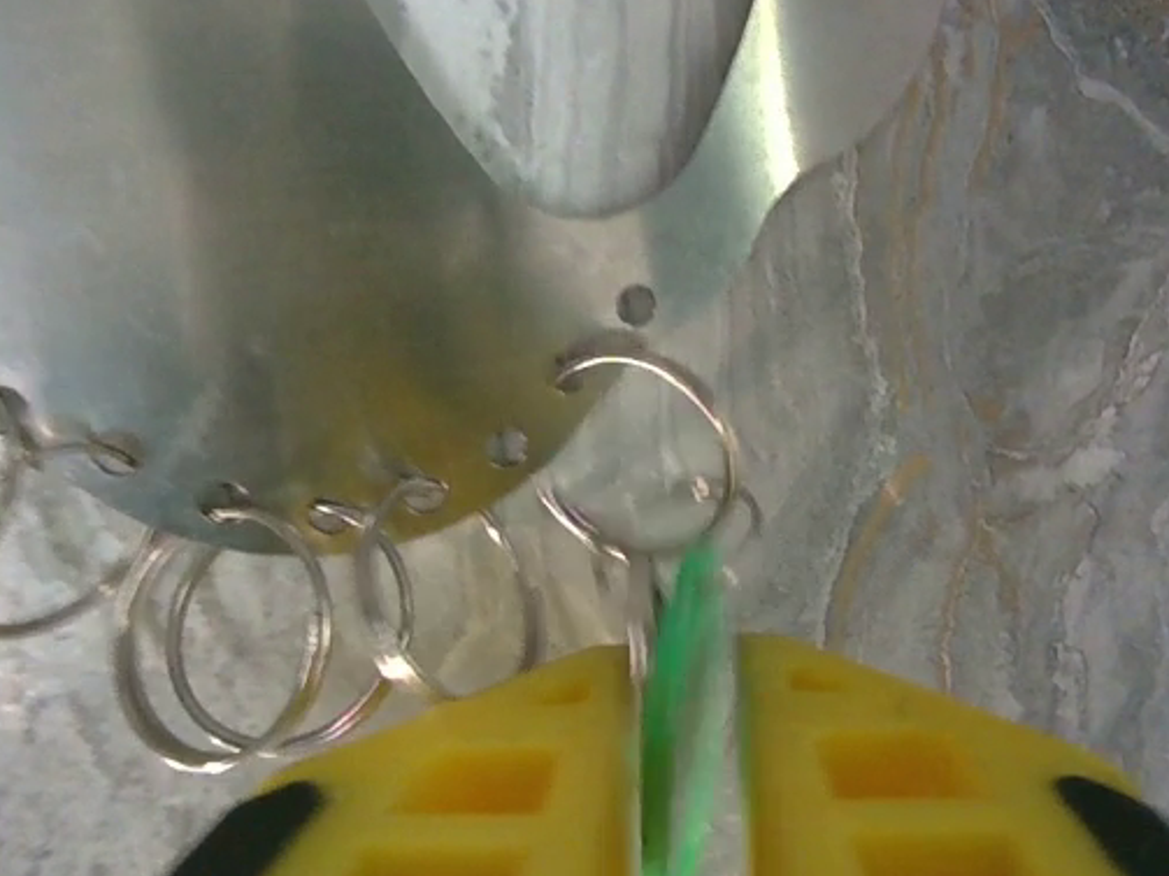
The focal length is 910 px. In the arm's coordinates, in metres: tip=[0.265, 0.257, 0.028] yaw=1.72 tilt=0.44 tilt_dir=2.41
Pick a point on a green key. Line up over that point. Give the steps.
Green key: at (682, 714)
Spot straight below the gripper: (657, 637)
Error right in the image ≈ 0.003 m
Error up in the image ≈ -0.009 m
Image right, in the arm's axes = (cos(yaw), sin(yaw)) = (cos(1.72), sin(1.72)) = (-0.149, 0.989)
Image up, in the arm's axes = (-sin(yaw), cos(yaw)) = (-0.989, -0.149)
Move = error right × image right + error up × image up = 0.003 × (-0.149, 0.989) + (-0.009) × (-0.989, -0.149) = (0.008, 0.004) m
Goal = tip + move = (0.265, 0.257) + (0.008, 0.004) = (0.273, 0.261) m
Distance to move = √(0.008² + 0.004²) = 0.009 m
Lined up to begin with (within 0.02 m)? 0.009 < 0.02, so yes
